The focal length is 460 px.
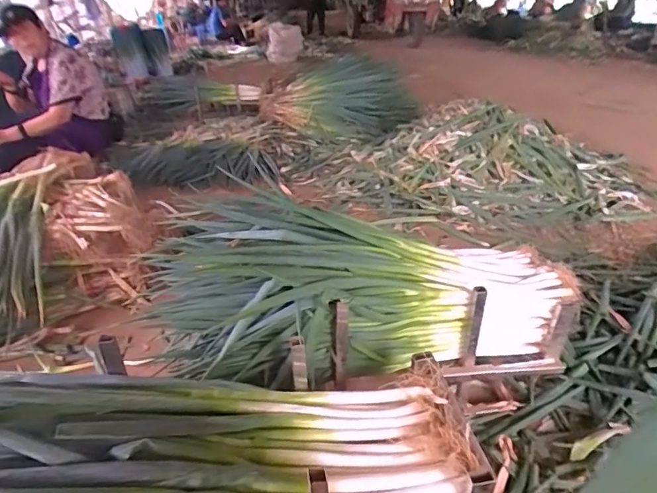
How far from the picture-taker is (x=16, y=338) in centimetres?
126.5

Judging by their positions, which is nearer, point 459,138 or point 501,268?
point 501,268

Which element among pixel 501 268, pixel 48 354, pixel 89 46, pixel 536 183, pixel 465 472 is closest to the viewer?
pixel 465 472

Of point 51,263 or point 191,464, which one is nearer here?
point 191,464

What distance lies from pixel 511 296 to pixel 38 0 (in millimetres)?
2489

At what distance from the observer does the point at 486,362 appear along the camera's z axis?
1.100 m

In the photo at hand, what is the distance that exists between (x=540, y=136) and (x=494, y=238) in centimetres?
67.5

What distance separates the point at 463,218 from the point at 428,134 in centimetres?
51.7

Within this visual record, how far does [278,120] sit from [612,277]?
1.980m

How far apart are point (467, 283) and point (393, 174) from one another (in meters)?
1.369

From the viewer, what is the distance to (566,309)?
1.056 m

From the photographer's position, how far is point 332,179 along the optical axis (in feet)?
7.838

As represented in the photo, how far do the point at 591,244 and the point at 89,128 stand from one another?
1973 mm

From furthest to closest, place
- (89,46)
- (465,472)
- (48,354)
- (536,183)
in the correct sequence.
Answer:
(89,46) > (536,183) > (48,354) > (465,472)

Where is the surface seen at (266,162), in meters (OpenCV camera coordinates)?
(-0.316, -0.428, 2.343)

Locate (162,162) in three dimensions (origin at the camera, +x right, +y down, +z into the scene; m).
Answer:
(-0.818, -0.416, 2.263)

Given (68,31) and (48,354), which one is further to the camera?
(68,31)

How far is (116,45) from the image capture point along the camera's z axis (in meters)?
2.511

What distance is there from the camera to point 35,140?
1483mm

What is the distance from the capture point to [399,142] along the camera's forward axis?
2.481 meters

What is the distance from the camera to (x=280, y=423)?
0.787 meters

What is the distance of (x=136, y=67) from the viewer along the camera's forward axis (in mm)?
2593

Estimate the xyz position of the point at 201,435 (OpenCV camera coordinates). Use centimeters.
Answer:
(-19.3, 28.5, 69.5)
